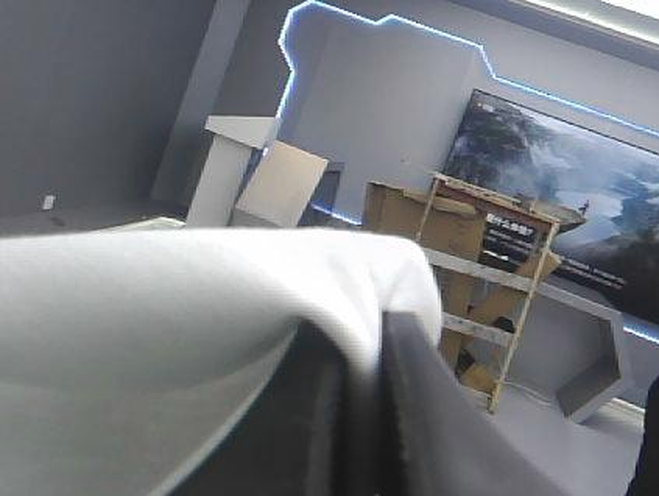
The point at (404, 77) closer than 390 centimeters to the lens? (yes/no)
No.
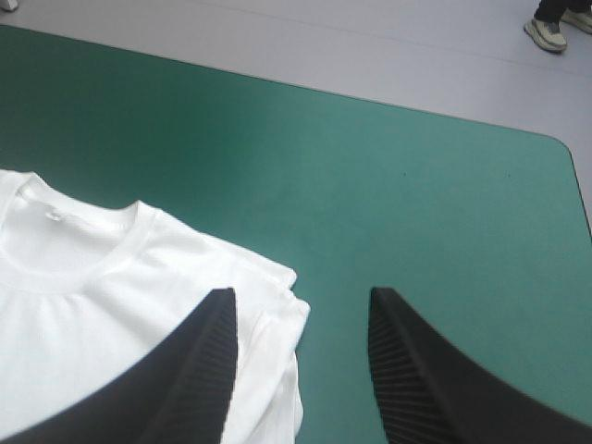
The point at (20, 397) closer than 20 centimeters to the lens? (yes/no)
No.
